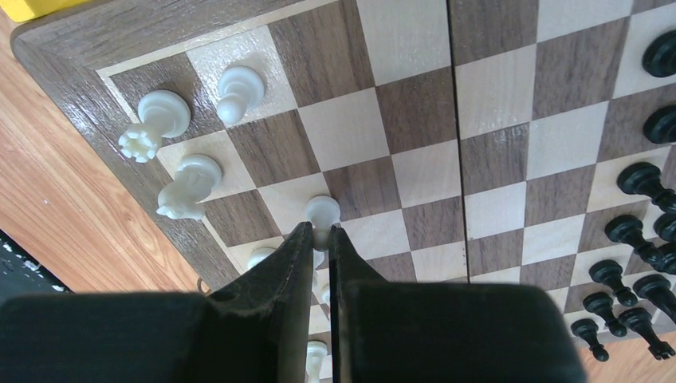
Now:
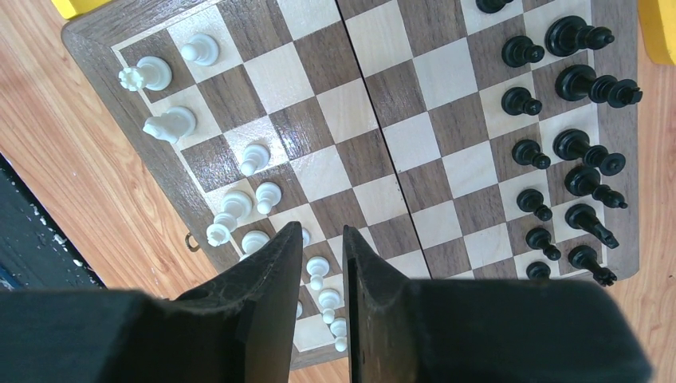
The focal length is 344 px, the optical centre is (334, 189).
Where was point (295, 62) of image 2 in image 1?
[372, 113]
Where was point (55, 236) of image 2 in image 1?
[25, 263]
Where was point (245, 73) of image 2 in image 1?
[298, 121]
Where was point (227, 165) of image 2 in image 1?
[258, 222]
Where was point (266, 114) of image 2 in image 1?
[320, 171]
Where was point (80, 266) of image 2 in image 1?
[61, 290]
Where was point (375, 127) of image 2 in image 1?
[457, 194]
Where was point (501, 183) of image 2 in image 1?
[580, 253]
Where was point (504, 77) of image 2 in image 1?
[634, 150]
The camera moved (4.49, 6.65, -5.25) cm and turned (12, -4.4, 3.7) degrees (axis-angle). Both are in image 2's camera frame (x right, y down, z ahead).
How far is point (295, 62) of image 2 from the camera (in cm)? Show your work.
In image 1: (372, 113)
Lens distortion: small
Corrected for the turn = (372, 113) rotated by (-12, 4.4, -3.7) degrees = (395, 183)
Disparity in y = 183 - 62 = 121 px
Pixels from centre = 183 - 189 = -6 px
Depth = (focal length * move down - pixels from centre * move ahead) / disparity = (344 * 6.65 - (-6) * (-5.25)) / 121 = (2287.6 - 31.5) / 121 = 2256.1 / 121 = 18.6 cm
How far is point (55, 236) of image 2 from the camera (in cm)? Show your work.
In image 1: (25, 263)
Lens distortion: small
Corrected for the turn = (25, 263) rotated by (-12, 4.4, -3.7) degrees = (57, 355)
Disparity in y = 355 - 236 = 119 px
Pixels from centre = 355 - 189 = 166 px
Depth = (focal length * move down - pixels from centre * move ahead) / disparity = (344 * 6.65 - 166 * (-5.25)) / 119 = (2287.6 - (-871.5)) / 119 = 3159.1 / 119 = 26.5 cm
